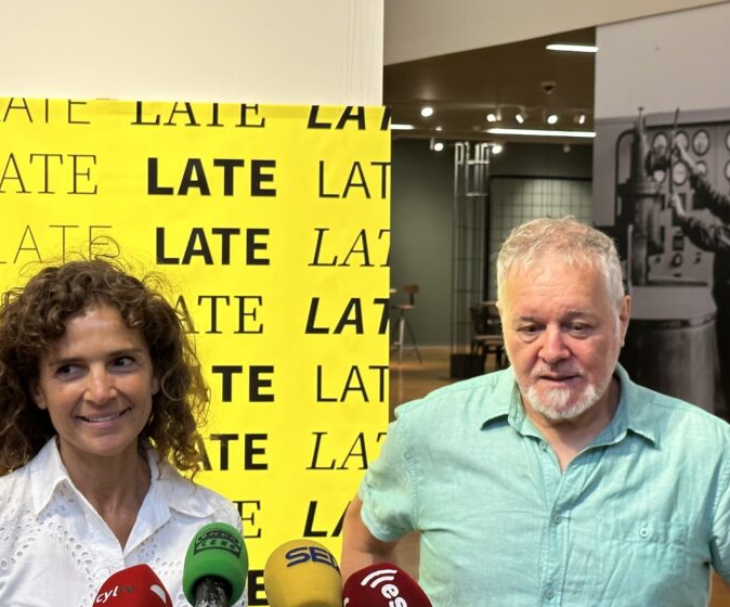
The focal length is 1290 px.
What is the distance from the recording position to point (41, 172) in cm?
364

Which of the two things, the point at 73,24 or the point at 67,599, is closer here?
the point at 67,599

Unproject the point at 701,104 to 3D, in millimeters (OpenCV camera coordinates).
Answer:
(1945, -1150, 7650)

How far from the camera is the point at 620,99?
7973 mm

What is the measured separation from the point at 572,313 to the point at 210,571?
2.87ft

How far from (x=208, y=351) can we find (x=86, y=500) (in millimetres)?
1949

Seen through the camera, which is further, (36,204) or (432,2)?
(432,2)

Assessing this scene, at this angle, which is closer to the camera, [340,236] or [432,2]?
[340,236]

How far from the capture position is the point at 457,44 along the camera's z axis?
864 centimetres

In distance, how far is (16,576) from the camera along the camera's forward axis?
1.77 meters

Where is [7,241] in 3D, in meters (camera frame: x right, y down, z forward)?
(-1.01, -0.18, 3.61)

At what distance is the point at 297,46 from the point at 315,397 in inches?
41.7

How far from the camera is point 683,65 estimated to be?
297 inches

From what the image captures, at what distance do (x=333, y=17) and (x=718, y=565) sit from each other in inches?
94.7

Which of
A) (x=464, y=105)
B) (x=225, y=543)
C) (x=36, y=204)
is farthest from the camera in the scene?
(x=464, y=105)

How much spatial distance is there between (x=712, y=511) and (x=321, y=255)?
2062 mm

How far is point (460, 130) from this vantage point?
1637cm

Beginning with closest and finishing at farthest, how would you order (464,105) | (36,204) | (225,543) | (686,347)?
(225,543), (36,204), (686,347), (464,105)

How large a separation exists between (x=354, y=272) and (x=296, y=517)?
0.76m

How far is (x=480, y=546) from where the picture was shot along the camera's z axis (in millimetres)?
2017

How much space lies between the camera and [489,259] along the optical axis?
1725cm

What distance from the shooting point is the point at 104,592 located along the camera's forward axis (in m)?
1.23

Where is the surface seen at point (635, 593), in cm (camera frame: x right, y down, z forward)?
(40, 43, 194)
